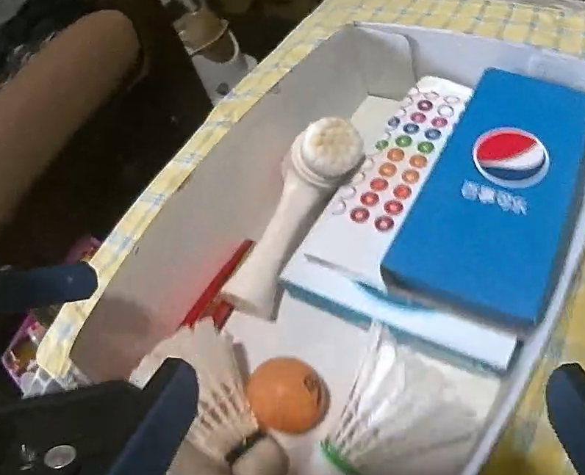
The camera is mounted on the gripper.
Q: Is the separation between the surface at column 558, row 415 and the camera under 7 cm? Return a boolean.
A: False
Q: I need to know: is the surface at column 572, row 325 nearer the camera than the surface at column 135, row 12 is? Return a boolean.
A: True
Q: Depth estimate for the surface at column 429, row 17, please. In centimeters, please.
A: 42.0 cm
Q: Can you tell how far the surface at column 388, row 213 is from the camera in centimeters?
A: 25.1 cm
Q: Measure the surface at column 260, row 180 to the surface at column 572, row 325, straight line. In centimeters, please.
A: 21.5 cm
